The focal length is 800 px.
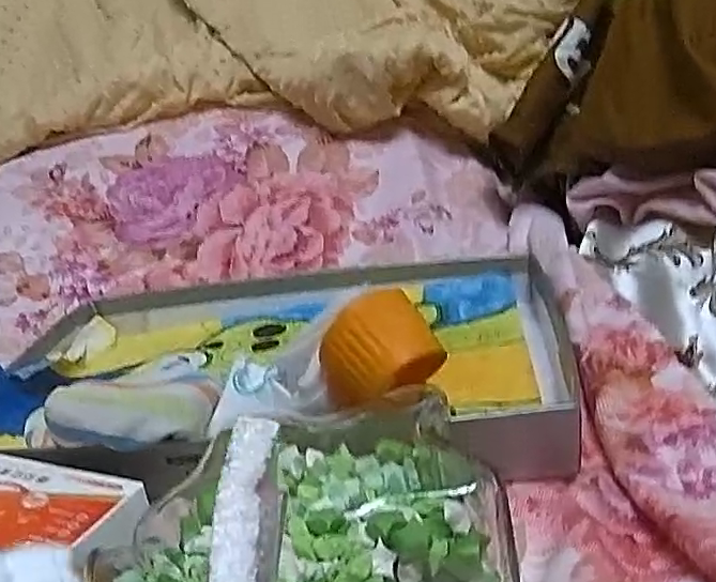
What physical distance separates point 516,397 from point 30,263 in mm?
473

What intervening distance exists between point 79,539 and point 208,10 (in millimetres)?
735

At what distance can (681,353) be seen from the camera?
1.489 feet

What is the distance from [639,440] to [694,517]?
0.228ft

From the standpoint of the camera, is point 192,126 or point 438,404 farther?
point 192,126

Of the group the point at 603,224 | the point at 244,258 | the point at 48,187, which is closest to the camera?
the point at 603,224

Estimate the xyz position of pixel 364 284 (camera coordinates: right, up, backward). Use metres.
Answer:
(0.005, 0.005, -0.594)

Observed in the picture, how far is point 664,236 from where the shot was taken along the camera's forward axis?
56.4 cm

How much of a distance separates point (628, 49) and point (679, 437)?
0.354 meters

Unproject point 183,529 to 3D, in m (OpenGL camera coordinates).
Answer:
(-0.067, -0.093, -0.295)

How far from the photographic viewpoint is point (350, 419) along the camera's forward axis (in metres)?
0.326

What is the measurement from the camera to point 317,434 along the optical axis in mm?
327

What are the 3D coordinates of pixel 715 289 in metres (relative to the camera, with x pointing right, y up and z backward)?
(0.220, 0.008, -0.454)

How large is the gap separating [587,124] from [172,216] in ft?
1.246

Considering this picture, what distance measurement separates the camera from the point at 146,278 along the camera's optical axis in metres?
0.681

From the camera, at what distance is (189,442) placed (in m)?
0.353

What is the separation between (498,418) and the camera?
0.335m

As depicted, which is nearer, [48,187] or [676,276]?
[676,276]

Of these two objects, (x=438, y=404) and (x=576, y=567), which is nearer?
(x=576, y=567)

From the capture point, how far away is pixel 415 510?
281mm

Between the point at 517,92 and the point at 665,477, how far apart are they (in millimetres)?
494

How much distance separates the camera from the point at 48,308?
0.657 m

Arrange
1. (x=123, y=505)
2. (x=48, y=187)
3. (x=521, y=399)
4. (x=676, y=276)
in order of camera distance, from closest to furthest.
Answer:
(x=123, y=505) → (x=521, y=399) → (x=676, y=276) → (x=48, y=187)
